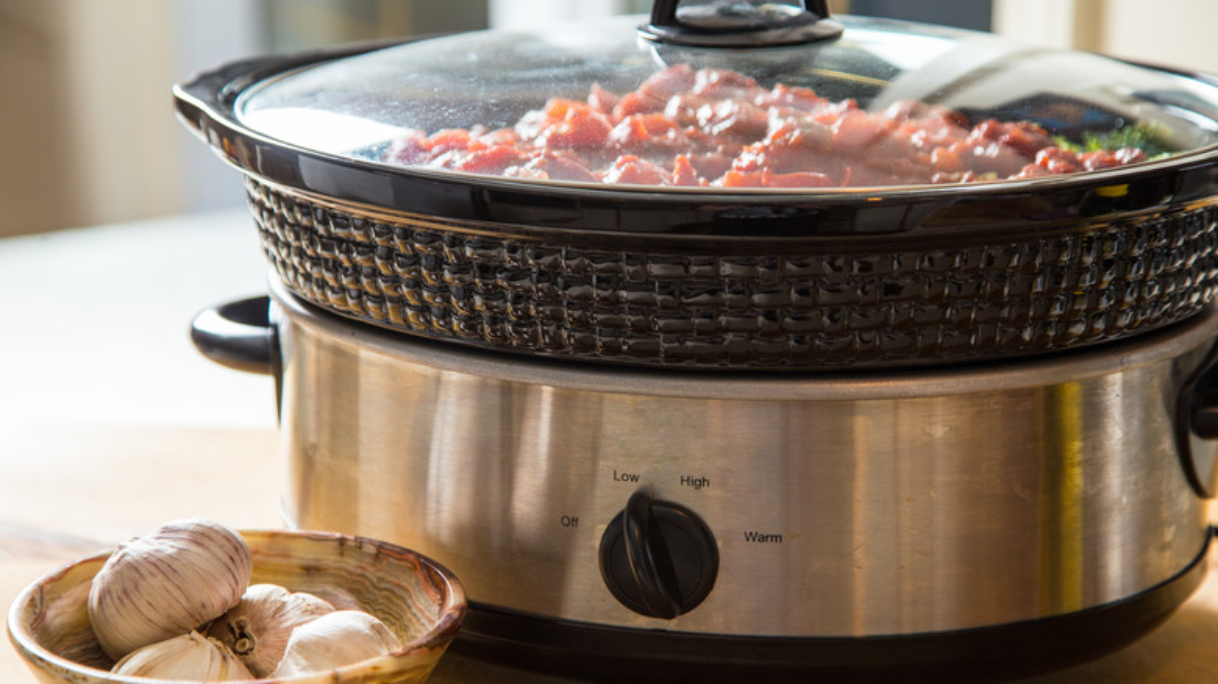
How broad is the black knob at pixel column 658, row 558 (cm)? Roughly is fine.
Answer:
4 centimetres.
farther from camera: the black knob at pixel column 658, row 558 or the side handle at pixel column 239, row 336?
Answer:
The side handle.
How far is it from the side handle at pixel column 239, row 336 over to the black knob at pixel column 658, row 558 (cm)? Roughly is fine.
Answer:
25 centimetres.
